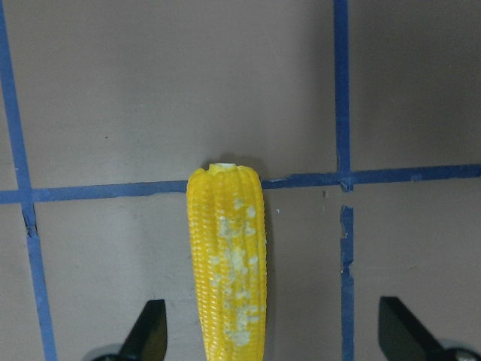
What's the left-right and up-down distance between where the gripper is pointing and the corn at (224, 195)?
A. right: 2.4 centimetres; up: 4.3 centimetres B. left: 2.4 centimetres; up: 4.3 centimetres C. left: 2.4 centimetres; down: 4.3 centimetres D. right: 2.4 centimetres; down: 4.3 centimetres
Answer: B. left: 2.4 centimetres; up: 4.3 centimetres
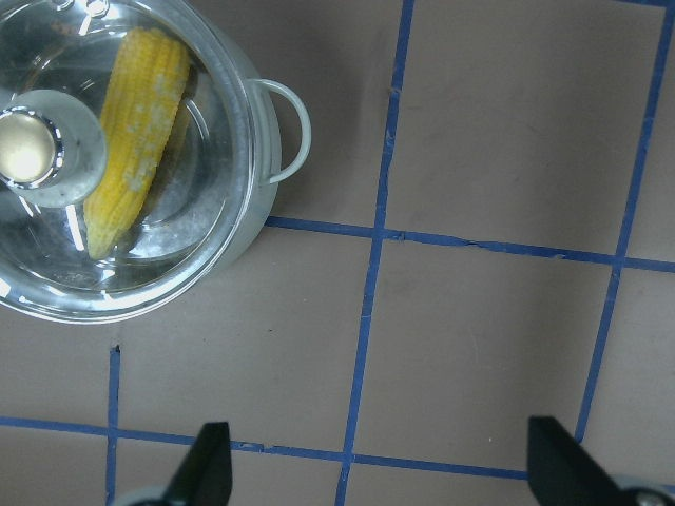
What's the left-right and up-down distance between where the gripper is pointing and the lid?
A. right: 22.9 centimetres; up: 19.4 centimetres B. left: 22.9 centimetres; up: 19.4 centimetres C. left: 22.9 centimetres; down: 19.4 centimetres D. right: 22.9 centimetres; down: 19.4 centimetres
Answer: B. left: 22.9 centimetres; up: 19.4 centimetres
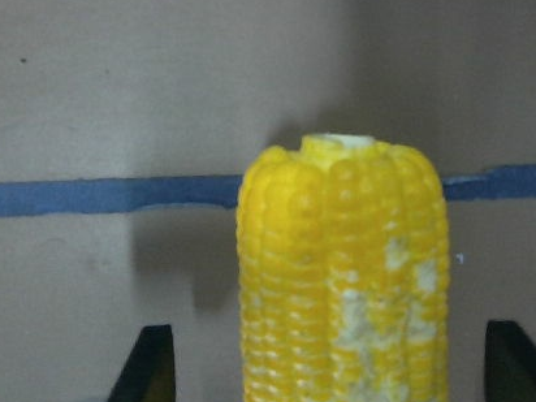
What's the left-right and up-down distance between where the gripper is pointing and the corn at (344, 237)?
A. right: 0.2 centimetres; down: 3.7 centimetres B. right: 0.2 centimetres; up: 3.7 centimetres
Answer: B. right: 0.2 centimetres; up: 3.7 centimetres
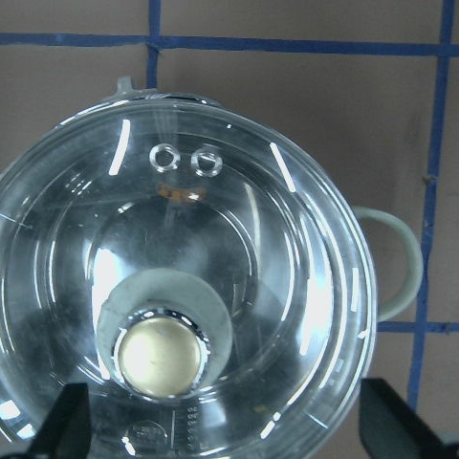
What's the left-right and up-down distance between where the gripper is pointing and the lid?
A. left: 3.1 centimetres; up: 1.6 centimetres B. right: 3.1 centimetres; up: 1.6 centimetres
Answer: A. left: 3.1 centimetres; up: 1.6 centimetres
